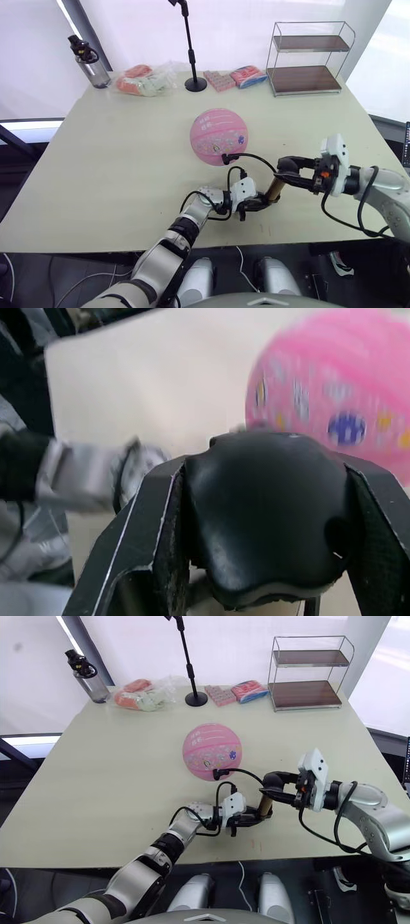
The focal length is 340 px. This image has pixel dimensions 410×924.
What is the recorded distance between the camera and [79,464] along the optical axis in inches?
11.73

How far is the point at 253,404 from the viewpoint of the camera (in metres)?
0.281

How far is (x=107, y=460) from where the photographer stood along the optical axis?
302 millimetres

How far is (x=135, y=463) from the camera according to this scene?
28.9 cm

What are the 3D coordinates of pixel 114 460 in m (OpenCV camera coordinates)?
(-0.079, -0.001, 0.299)

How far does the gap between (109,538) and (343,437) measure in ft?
0.697

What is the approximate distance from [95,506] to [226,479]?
0.252 metres

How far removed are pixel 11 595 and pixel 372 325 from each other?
483mm

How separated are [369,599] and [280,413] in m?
0.201

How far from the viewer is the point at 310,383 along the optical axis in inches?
9.56

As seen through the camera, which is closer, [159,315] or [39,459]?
[39,459]

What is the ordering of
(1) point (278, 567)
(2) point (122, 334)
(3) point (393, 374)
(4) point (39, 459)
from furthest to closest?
1. (2) point (122, 334)
2. (4) point (39, 459)
3. (3) point (393, 374)
4. (1) point (278, 567)

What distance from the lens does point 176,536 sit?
7.4 cm

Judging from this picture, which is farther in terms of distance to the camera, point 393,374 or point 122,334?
point 122,334

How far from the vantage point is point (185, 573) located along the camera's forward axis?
78 millimetres

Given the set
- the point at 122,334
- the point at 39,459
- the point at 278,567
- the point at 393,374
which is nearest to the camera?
the point at 278,567

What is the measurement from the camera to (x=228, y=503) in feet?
0.234

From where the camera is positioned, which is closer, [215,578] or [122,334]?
[215,578]

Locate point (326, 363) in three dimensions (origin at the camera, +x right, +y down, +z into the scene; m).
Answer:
(0.091, -0.073, 0.239)

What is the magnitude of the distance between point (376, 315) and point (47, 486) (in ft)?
0.994

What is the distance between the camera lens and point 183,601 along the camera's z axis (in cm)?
7.6

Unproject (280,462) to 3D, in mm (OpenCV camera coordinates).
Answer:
(17, 0, 75)
